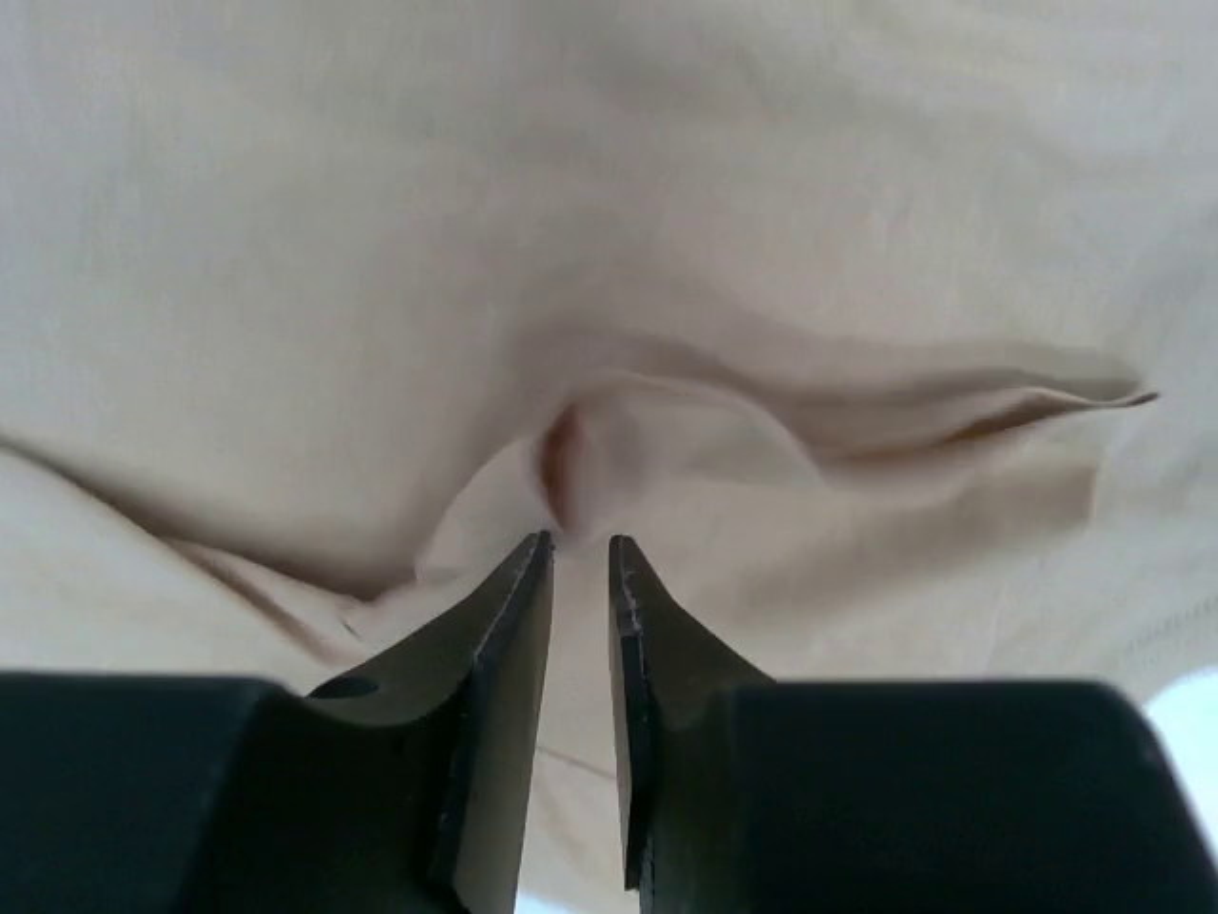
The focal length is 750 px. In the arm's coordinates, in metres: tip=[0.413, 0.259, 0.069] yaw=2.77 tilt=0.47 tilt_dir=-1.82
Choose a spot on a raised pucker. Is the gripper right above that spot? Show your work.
Raised pucker: pixel (628, 429)
Going straight down, the gripper lands at: (597, 454)
Offset right in the image ≈ 0.008 m
Offset up in the image ≈ 0.007 m
Image right, in the arm's axes = (cos(yaw), sin(yaw)) = (cos(2.77), sin(2.77)) = (-0.932, 0.363)
Image up, in the arm's axes = (-sin(yaw), cos(yaw)) = (-0.363, -0.932)
Move = offset right × image right + offset up × image up = 0.008 × (-0.932, 0.363) + 0.007 × (-0.363, -0.932) = (-0.010, -0.004) m
Target = tip + move = (0.413, 0.259) + (-0.010, -0.004) = (0.403, 0.255) m
Distance to move = √((-0.010)² + (-0.004)²) = 0.011 m
Lined up (within 0.02 m)? 0.011 < 0.02, so yes
